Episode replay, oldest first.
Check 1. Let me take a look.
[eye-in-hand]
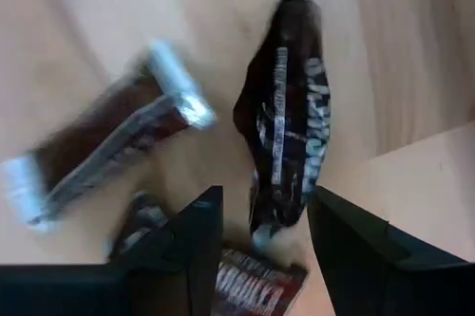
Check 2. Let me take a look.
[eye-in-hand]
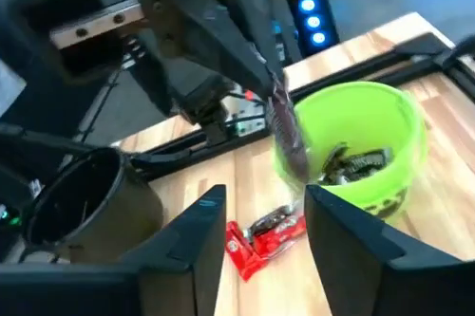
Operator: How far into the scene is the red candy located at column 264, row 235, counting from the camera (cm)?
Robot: 39.9 cm
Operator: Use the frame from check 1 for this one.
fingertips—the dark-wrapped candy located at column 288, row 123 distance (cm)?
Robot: 3.0 cm
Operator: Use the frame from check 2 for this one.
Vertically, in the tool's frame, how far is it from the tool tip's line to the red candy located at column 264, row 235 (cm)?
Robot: 18.8 cm down
